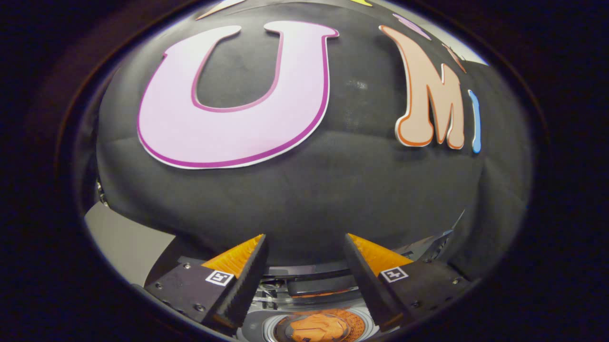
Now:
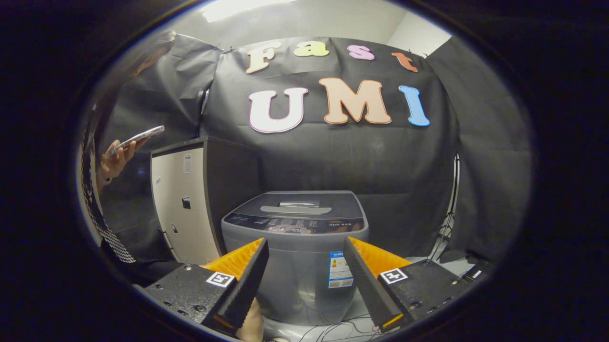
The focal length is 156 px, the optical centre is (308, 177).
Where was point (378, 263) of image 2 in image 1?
on the gripper
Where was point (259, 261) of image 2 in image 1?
on the gripper
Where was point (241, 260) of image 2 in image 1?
on the gripper
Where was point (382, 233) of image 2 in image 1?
hidden
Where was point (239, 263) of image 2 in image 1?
on the gripper
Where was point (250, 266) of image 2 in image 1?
on the gripper
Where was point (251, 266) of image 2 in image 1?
on the gripper
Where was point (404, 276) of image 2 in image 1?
on the gripper
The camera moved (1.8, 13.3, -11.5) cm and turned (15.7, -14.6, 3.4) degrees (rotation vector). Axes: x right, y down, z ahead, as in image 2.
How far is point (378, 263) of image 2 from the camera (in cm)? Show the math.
Same point in image 1: it moves with the camera, so can't triangulate
Depth by eye ≈ 8.1 cm
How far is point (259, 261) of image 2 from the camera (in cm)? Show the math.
Same point in image 1: it moves with the camera, so can't triangulate
Depth by eye ≈ 10.3 cm
